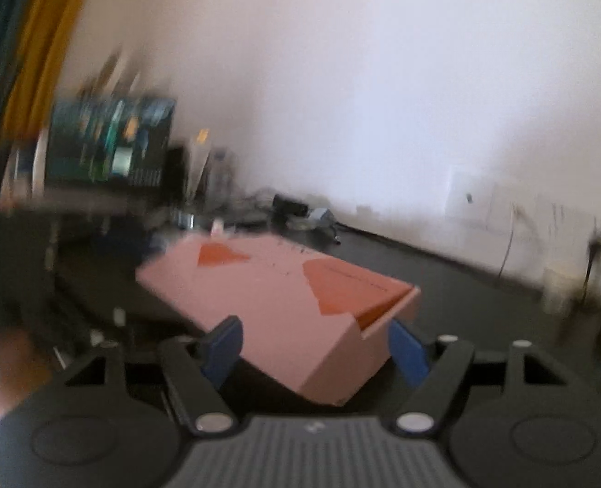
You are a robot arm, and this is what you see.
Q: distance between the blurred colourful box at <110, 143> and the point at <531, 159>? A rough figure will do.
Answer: 90 centimeters
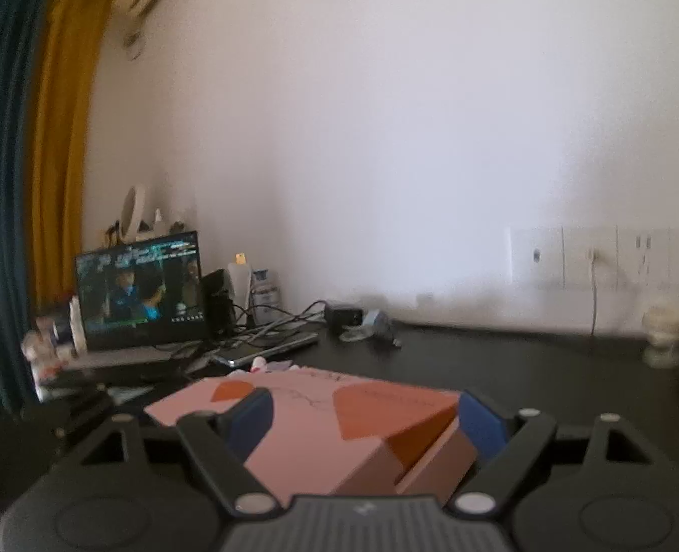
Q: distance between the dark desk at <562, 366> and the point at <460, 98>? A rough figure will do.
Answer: 44 centimeters
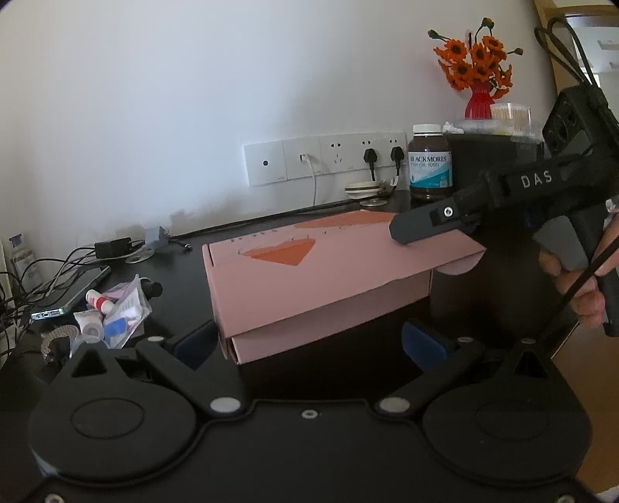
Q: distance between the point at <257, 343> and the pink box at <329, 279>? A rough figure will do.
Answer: 5 centimeters
